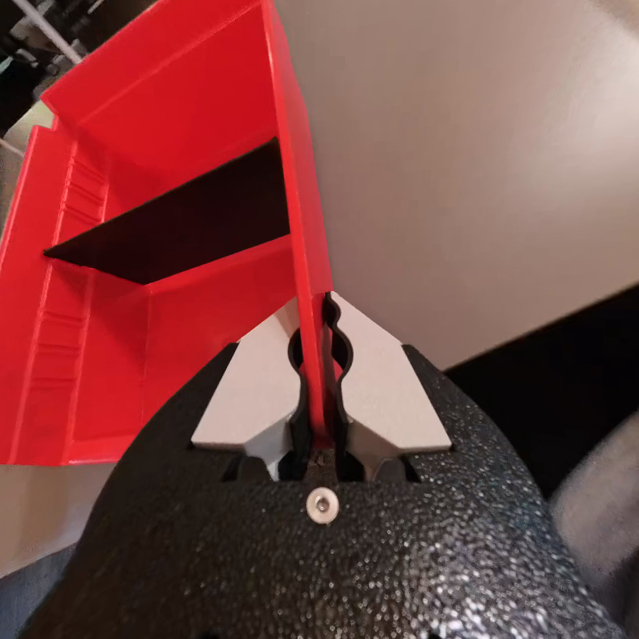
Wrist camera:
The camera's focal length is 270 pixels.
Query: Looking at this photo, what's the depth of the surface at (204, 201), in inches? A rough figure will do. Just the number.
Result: 7
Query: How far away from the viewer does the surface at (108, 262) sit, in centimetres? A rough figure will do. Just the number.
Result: 22
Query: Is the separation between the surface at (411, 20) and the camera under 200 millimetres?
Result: No
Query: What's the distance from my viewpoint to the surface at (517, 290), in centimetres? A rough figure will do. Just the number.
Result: 16
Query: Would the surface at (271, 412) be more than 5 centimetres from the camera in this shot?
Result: Yes
